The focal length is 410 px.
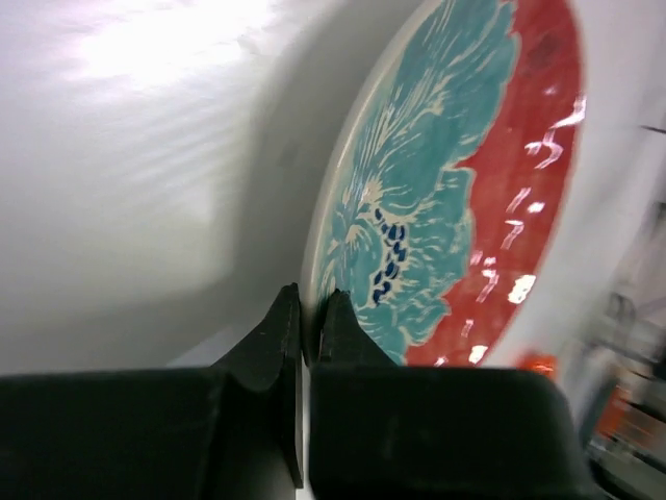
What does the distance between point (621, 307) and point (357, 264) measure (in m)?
0.694

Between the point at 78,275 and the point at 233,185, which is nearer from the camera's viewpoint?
the point at 78,275

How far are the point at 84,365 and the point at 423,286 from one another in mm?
151

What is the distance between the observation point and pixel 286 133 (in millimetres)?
129

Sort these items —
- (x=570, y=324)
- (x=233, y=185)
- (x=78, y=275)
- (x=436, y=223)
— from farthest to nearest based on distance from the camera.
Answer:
(x=570, y=324)
(x=436, y=223)
(x=233, y=185)
(x=78, y=275)

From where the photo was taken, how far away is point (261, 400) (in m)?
0.053

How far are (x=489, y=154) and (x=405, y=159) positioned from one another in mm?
66

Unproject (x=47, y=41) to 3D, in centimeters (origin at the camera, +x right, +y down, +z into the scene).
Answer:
(-5.7, -4.1, 8.0)

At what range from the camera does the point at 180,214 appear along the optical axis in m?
0.112

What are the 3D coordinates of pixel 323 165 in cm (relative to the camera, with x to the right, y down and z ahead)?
(-0.5, -3.0, 14.4)

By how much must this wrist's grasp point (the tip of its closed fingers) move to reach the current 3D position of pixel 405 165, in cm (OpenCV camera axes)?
(3.5, -5.4, 2.0)

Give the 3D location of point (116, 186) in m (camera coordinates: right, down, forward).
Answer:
(-0.053, -0.015, 0.097)

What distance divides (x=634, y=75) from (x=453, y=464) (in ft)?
1.737

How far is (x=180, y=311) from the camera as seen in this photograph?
4.81 inches

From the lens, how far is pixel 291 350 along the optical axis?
0.091 m

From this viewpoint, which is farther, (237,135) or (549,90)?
(549,90)

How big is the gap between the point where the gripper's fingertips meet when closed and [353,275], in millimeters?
22

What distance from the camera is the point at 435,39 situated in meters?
0.149

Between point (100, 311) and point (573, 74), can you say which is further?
point (573, 74)

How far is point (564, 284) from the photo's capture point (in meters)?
0.472

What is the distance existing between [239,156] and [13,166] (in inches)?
2.11

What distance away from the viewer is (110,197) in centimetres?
9.8

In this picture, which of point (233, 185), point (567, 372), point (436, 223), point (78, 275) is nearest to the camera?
point (78, 275)

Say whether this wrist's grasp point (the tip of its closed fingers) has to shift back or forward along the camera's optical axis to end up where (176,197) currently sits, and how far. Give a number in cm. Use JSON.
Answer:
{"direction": "back", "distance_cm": 4.0}

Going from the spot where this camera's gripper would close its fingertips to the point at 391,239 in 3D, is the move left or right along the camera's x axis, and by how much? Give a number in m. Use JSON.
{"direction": "right", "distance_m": 0.031}

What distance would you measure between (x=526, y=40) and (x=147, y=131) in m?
0.168

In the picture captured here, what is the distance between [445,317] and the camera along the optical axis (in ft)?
0.755
